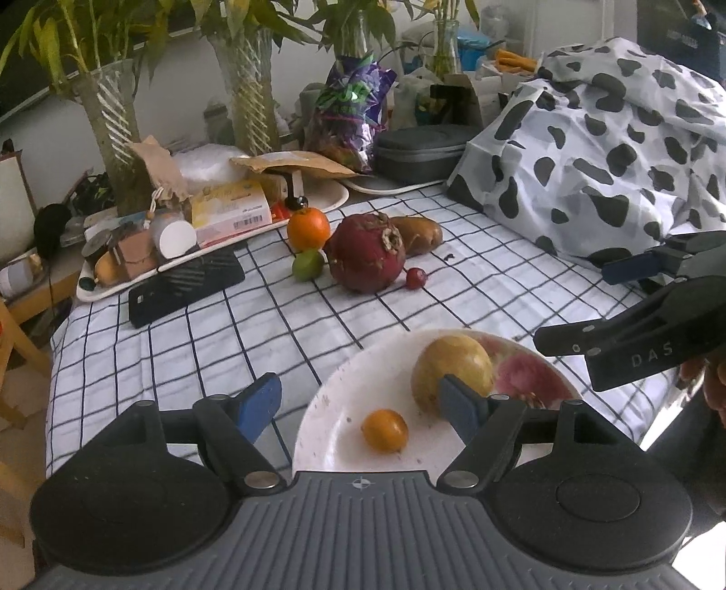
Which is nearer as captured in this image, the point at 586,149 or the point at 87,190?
the point at 586,149

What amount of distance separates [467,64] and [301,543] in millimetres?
1259

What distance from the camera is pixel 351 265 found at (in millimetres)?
306

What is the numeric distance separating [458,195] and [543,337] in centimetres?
36.1

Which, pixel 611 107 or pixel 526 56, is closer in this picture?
pixel 611 107

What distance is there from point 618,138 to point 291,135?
76.6cm

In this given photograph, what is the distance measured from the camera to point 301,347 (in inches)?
11.55

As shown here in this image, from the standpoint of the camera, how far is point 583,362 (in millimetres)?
257

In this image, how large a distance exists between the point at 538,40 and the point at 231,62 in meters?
1.169

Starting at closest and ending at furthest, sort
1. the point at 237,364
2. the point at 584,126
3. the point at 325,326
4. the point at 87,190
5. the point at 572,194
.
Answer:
the point at 237,364
the point at 325,326
the point at 572,194
the point at 584,126
the point at 87,190

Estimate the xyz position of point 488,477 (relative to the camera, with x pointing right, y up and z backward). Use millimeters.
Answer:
(27, -37, -60)

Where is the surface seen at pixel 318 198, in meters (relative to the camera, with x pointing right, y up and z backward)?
(-0.064, 0.158, -0.497)

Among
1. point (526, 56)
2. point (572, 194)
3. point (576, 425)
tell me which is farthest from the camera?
point (526, 56)

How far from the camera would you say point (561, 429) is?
7.3 cm

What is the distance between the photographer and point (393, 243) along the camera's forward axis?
30.8 cm

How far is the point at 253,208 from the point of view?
1.409 ft

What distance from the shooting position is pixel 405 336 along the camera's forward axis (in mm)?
254

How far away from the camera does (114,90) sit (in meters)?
0.336

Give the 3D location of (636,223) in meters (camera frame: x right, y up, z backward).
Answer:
(0.338, 0.096, -0.300)

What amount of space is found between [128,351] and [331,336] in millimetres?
217

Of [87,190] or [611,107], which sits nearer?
[611,107]

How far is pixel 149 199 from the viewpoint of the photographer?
468 millimetres

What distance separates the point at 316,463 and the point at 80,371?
28.6 centimetres
